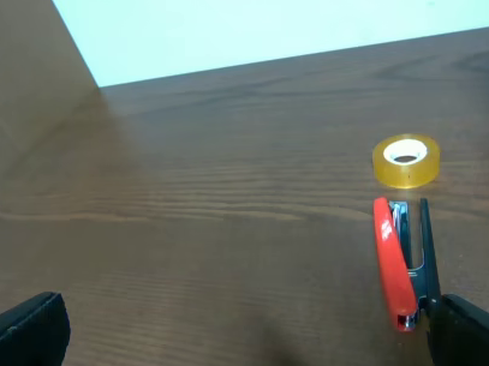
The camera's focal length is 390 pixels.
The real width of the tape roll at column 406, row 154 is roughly 5 cm.
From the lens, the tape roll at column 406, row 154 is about 34 cm away.
